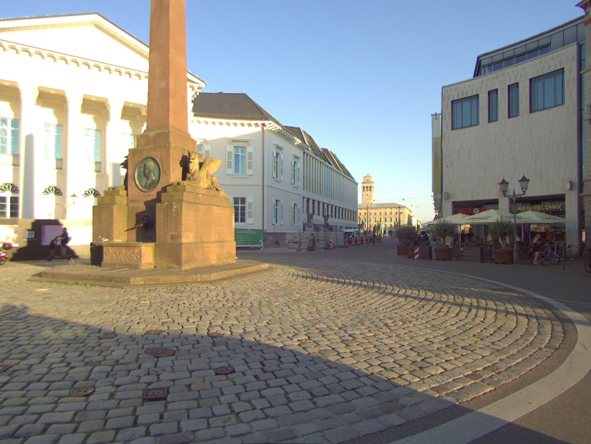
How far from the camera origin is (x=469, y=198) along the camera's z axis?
33311 mm

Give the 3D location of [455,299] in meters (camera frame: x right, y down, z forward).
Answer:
(3.43, 1.60, 7.94)

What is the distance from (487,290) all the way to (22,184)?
1201 inches

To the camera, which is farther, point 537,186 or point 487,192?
point 487,192

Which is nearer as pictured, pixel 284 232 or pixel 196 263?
pixel 196 263

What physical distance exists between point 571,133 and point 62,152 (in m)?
39.3

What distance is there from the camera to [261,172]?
38872mm

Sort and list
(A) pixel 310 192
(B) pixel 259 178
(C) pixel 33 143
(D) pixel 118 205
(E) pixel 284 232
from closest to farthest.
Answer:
(D) pixel 118 205
(C) pixel 33 143
(B) pixel 259 178
(E) pixel 284 232
(A) pixel 310 192

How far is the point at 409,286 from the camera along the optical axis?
9.59 m

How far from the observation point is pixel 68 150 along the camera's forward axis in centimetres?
2790

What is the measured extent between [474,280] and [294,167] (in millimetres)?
37816

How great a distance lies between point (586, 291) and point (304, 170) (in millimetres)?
44003

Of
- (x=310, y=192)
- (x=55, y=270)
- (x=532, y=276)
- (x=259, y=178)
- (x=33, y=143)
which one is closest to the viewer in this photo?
(x=55, y=270)

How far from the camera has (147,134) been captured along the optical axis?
37.3 ft

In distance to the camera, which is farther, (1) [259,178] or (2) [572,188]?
(1) [259,178]

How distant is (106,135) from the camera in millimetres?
32521

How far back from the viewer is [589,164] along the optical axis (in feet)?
79.1

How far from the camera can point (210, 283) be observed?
8.78 meters

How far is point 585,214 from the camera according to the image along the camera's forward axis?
956 inches

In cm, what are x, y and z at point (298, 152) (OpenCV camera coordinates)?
(30, -892, 4878)

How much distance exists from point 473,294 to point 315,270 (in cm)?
505

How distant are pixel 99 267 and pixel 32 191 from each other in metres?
22.8

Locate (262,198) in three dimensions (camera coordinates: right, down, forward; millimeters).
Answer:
(-3526, -2451, 38958)
